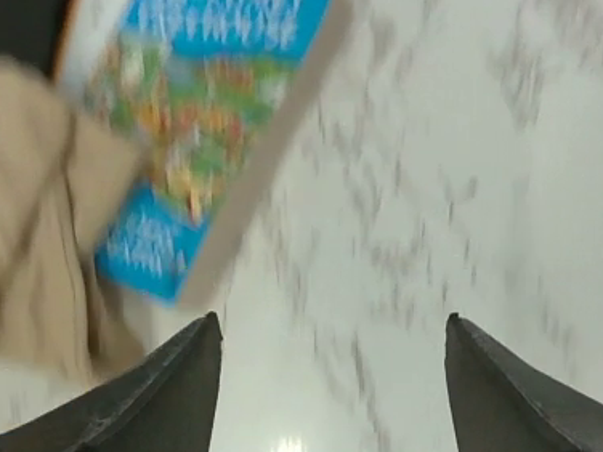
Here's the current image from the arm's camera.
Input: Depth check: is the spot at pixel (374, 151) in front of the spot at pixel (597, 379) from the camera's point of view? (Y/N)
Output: N
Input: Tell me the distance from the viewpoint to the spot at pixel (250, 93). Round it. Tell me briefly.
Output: Roughly 34 cm.
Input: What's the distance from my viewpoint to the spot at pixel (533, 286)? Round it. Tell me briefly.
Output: It's about 30 cm away.
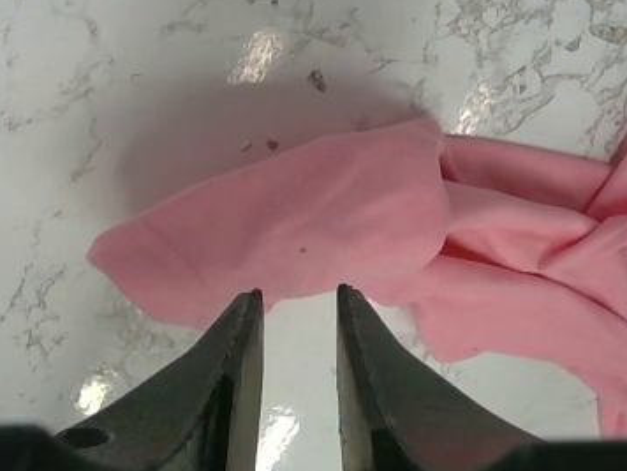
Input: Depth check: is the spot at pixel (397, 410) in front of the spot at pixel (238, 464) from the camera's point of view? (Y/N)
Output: Y
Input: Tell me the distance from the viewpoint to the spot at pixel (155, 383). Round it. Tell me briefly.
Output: Roughly 10 cm.
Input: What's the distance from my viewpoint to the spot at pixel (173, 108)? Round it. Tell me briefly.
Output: It's about 28 cm away.
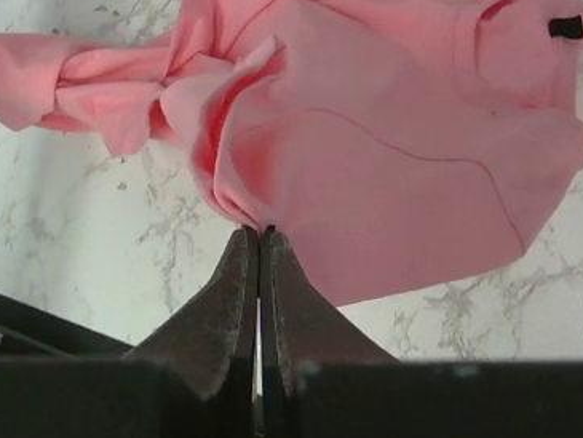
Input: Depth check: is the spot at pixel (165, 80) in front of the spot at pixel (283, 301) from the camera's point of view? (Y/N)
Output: N
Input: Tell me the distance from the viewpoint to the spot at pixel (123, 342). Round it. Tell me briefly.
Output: Roughly 59 cm.
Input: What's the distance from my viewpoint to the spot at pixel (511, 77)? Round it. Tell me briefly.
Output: It's about 42 cm away.
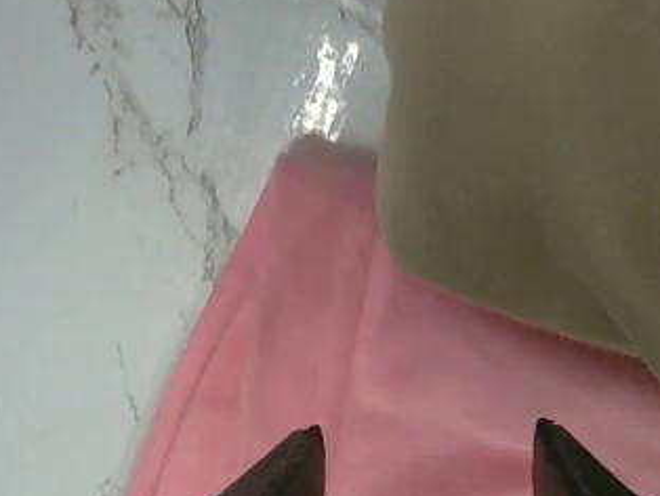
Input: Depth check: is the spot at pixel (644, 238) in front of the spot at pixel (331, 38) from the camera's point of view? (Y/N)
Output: Y
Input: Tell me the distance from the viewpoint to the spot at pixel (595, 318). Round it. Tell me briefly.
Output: Roughly 12 cm.
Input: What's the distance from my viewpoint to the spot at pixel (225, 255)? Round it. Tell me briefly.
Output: It's about 19 cm away.
